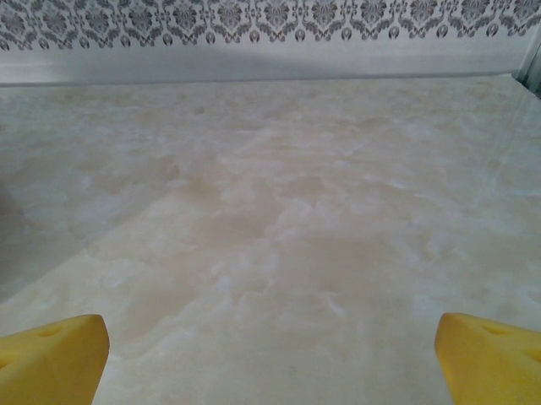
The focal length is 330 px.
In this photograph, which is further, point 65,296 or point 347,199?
point 347,199

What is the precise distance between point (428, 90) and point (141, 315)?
379 millimetres

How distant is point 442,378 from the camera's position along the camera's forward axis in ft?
0.501

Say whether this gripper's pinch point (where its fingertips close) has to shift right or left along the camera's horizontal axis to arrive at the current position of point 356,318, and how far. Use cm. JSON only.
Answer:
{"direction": "right", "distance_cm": 4.5}

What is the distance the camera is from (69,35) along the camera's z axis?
453mm

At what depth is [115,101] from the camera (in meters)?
0.403

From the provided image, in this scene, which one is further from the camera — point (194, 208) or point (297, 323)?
point (194, 208)

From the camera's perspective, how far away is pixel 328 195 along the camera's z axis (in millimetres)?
255

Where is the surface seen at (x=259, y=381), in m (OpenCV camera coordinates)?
(-0.005, 0.083, 0.156)

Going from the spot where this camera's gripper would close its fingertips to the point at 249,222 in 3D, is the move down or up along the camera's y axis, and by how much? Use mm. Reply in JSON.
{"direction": "up", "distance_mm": 24}

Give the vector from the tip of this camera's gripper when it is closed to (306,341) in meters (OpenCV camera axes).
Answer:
(0.018, 0.034, 0.076)

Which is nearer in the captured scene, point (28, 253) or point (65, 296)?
point (65, 296)

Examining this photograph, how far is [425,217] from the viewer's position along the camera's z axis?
0.232 metres

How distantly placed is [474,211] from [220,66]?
0.373 m

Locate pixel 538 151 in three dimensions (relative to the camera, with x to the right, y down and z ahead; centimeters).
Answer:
(23.1, -4.7, 28.4)

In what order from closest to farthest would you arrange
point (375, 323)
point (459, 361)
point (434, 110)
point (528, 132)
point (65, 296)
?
point (459, 361)
point (375, 323)
point (65, 296)
point (528, 132)
point (434, 110)

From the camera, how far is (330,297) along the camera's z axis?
188 mm

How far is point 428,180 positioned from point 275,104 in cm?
19.1

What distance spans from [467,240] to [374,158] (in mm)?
105

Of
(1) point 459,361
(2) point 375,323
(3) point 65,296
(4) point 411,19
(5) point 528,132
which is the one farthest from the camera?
(4) point 411,19

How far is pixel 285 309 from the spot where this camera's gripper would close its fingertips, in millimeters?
94

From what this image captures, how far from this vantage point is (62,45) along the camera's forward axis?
18.16 inches

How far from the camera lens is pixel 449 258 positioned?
0.668 feet

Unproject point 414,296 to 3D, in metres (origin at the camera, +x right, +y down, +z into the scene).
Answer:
(0.081, 0.051, 0.185)

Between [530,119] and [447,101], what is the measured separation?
7.8 cm

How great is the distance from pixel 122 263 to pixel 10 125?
0.283 m

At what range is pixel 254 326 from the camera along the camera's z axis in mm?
177
